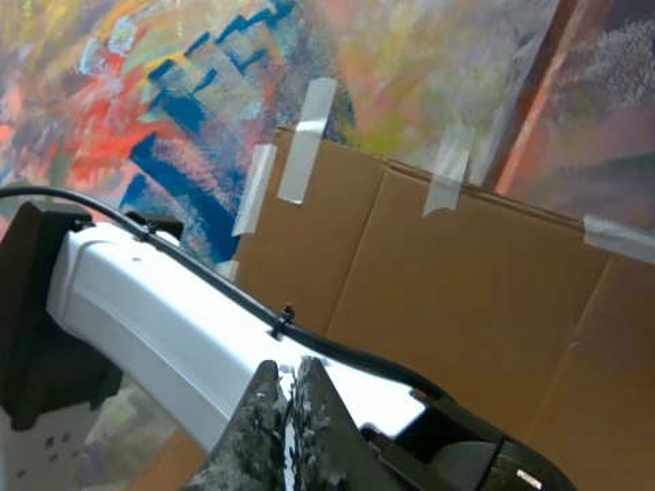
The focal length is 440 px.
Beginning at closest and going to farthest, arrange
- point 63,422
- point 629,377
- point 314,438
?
point 314,438 < point 63,422 < point 629,377

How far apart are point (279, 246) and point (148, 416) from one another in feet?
1.562

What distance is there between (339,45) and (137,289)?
2.255ft

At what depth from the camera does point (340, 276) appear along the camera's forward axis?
0.808 m

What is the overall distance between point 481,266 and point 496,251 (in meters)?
0.034

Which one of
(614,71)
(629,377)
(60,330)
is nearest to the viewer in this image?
(60,330)

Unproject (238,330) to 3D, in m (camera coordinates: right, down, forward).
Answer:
(-0.035, 0.033, 0.168)

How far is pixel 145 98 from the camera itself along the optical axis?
2.744ft

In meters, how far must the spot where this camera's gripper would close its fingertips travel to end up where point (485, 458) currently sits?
0.081

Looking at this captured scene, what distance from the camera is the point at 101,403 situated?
27.4cm

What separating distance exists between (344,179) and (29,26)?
29.24 inches

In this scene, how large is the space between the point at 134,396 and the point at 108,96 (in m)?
0.632

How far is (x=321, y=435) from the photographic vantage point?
0.216 feet

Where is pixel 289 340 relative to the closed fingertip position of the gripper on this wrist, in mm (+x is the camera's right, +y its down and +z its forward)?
(-4, 3, 78)

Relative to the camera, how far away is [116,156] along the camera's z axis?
33.95 inches

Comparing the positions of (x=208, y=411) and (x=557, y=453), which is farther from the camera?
(x=557, y=453)

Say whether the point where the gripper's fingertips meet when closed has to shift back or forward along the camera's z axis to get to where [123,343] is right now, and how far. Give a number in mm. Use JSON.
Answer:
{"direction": "forward", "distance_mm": 95}

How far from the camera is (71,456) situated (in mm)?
277

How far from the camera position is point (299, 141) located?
79.2cm

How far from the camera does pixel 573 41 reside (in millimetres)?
705

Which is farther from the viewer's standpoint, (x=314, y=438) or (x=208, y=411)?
(x=208, y=411)

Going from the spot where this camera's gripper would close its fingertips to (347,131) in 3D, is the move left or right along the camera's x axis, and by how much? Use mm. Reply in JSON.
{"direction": "right", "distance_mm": 43}

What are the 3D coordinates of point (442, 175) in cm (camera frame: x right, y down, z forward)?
(18.9, -11.7, 75.9)

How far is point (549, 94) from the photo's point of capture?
720 millimetres

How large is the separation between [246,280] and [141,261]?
65.6cm

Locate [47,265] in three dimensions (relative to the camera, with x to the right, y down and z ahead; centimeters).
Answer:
(-14.0, 1.0, 20.7)

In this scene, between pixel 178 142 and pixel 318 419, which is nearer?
pixel 318 419
